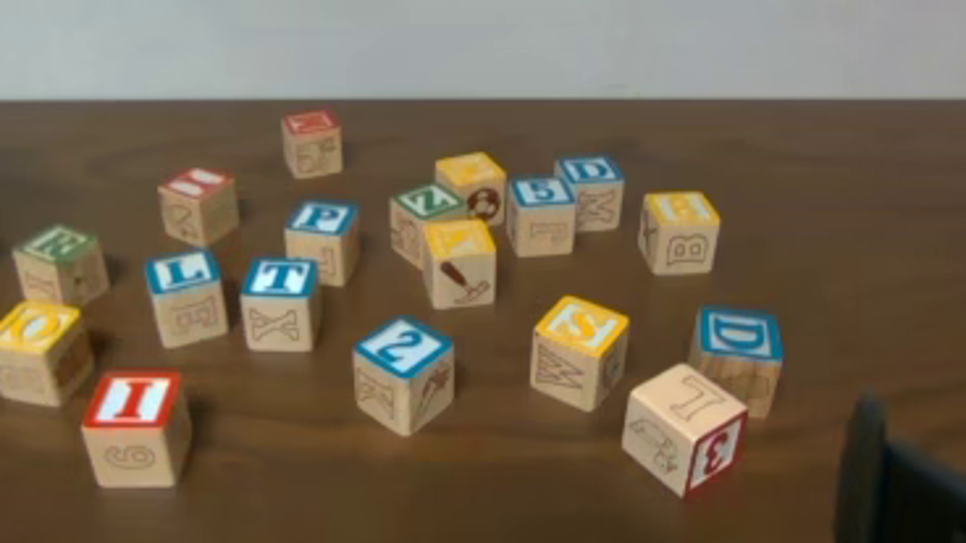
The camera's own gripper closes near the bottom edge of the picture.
What's the camera's distance to the yellow-faced cube at (38, 352) (mm)? Answer in a sentence.
Answer: Judging by eye, the yellow-faced cube at (38, 352) is 338 millimetres from the camera.
how far left or right do the fingers have to go to be in line with the yellow-faced cube at (38, 352)
I need it in mm. Answer in a sentence.
Answer: Compared with the fingertips, the yellow-faced cube at (38, 352) sits off to the side by 146 millimetres left.
